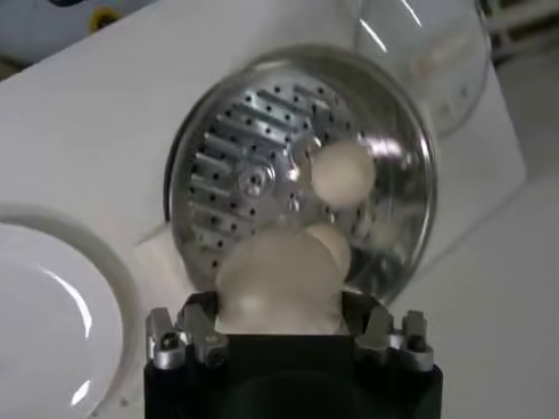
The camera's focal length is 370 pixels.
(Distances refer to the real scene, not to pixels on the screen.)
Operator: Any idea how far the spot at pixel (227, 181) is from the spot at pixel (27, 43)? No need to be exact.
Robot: 773 mm
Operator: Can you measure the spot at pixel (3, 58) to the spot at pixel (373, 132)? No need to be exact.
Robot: 904 mm
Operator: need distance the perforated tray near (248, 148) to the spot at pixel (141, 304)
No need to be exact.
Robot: 291 mm
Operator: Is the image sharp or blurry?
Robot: Somewhat blurry
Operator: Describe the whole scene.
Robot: A black gripper with metal parts at the bottom of the view is over a round metal pan with a perforated base, which has pale, rounded objects in or above it. The pan sits on a white surface, with part of a white plate to the left and a clear, round, glass-like object at the upper right.
